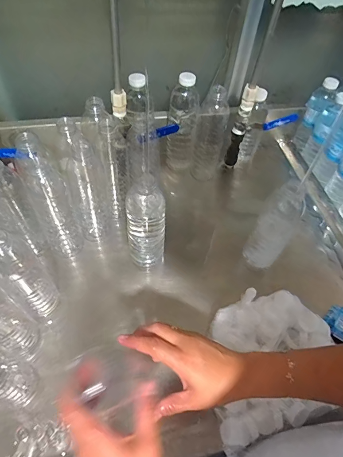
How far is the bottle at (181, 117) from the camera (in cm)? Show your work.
Edges: (188, 72), (175, 170)
Actual size ~ 21.1 cm
Size in pixels = sqrt((188 - 175)**2 + (170 - 72)**2) = 99 px
Focal length ~ 310 px
Depth = focal length * actual size / size in pixels = 310 * 21.1 / 99 = 66.1 cm
